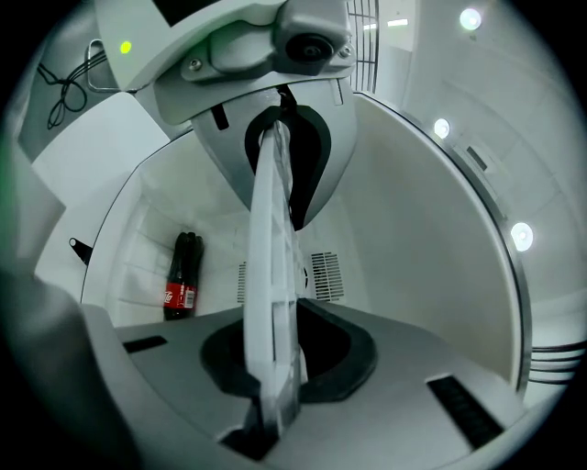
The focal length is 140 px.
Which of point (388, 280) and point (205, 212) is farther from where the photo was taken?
point (205, 212)

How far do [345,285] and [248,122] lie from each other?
25.0cm

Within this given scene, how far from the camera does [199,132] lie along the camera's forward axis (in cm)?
5.8

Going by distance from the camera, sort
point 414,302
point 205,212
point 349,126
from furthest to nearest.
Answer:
point 205,212
point 414,302
point 349,126

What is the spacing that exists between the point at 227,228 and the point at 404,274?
0.339m

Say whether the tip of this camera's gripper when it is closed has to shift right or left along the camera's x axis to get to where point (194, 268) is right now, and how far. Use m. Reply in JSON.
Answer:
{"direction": "left", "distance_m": 0.211}

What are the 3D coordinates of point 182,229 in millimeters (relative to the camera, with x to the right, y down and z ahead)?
(-274, -9, 285)

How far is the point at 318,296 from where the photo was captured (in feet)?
0.730

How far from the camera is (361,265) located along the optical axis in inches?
8.80

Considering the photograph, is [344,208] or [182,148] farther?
[344,208]

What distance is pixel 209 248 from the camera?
301 mm

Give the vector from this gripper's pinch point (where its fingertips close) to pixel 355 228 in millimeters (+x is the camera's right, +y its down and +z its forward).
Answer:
(119, -63, 131)

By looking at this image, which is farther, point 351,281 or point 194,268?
point 194,268

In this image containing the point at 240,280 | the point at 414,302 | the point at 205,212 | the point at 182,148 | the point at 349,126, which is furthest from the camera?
the point at 205,212

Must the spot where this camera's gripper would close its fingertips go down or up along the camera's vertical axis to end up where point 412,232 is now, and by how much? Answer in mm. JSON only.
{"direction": "up", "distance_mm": 54}

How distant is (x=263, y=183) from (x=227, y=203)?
25.8cm

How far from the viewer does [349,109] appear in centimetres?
6.5

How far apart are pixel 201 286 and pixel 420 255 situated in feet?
1.219

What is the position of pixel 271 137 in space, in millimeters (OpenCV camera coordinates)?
(-17, -73, 91)

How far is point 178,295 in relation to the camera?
20.3 centimetres

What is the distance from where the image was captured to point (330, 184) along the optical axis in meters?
0.102

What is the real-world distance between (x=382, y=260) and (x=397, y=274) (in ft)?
0.108

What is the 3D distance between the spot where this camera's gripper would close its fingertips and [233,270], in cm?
20.3

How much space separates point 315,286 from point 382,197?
0.577 feet

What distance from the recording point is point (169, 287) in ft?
0.671

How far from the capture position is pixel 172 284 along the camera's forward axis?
0.690ft

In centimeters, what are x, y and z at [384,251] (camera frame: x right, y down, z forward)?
(11.0, 2.2, 14.8)
